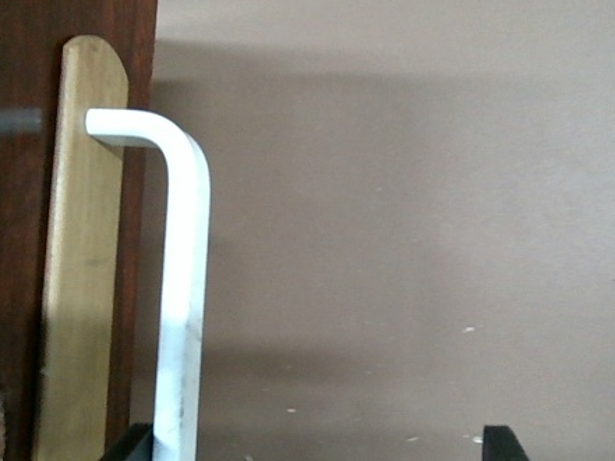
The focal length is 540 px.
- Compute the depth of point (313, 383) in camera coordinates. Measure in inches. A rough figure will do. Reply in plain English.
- 11 in.
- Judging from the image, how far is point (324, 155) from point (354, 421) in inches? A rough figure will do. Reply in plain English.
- approx 6 in
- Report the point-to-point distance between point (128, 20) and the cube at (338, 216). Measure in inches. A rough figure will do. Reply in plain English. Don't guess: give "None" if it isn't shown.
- None
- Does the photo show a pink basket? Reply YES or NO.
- NO.
